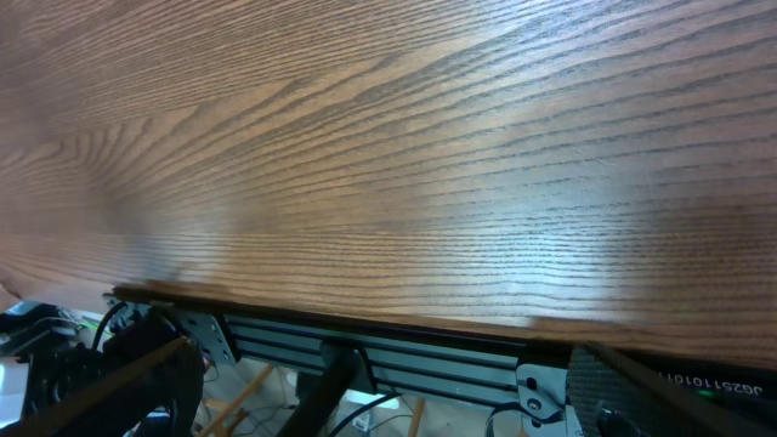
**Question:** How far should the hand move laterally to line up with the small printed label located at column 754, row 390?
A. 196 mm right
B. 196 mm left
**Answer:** A

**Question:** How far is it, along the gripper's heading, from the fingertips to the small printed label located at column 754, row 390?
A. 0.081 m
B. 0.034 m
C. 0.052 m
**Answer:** A

